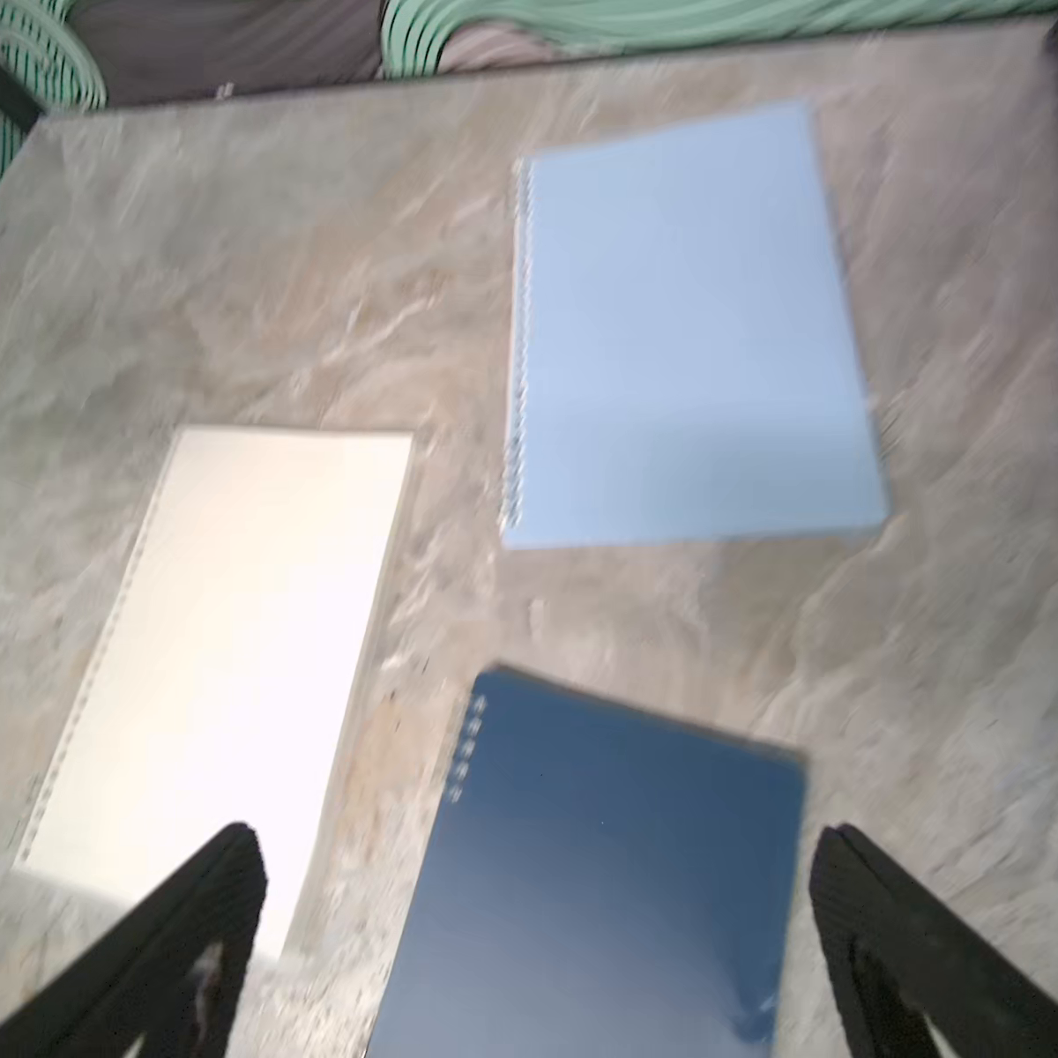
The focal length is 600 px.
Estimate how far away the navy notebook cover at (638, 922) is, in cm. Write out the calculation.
Real span ≈ 15.4 cm
Edge pixels: (424, 859), (781, 964)
Apparent span = √((781 − 424)² + (964 − 859)²) = 372 px
Distance = focal length × real span ÷ apparent span = 600 × 15.4 ÷ 372 = 24.8 cm
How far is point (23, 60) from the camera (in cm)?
60.3
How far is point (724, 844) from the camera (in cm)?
25.2
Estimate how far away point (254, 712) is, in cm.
32.5
